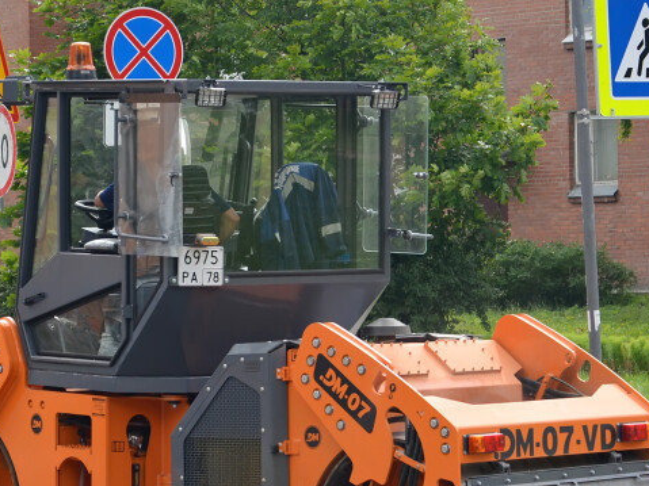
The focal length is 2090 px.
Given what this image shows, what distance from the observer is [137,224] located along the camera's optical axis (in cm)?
1018

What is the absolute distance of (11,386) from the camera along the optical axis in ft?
35.4

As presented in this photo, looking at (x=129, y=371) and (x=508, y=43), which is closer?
(x=129, y=371)

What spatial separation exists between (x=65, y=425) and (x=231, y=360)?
1.11 meters

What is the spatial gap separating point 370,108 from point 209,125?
110cm

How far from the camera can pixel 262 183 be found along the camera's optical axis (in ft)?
34.8

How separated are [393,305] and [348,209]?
16469 mm

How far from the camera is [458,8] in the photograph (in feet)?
92.3

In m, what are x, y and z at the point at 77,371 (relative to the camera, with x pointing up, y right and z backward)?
(-0.65, -1.25, -10.55)

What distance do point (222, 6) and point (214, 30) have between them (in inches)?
36.0

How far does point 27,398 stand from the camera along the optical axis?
10.7 m

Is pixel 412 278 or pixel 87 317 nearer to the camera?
pixel 87 317

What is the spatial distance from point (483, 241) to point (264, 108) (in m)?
17.5

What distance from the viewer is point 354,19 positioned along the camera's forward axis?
27409 millimetres

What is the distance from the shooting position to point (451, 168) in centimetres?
2678

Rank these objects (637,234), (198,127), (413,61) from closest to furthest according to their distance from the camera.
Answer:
(198,127), (413,61), (637,234)

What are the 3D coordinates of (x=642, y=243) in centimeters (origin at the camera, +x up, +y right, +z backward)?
(-1, 627, -4171)

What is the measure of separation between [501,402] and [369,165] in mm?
1828

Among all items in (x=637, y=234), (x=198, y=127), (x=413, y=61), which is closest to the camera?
(x=198, y=127)

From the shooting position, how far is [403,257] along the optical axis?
86.3 feet

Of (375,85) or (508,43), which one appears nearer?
(375,85)

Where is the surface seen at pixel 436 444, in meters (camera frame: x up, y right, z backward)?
(-0.86, 0.48, -8.97)

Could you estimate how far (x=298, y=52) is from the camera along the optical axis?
26940 mm
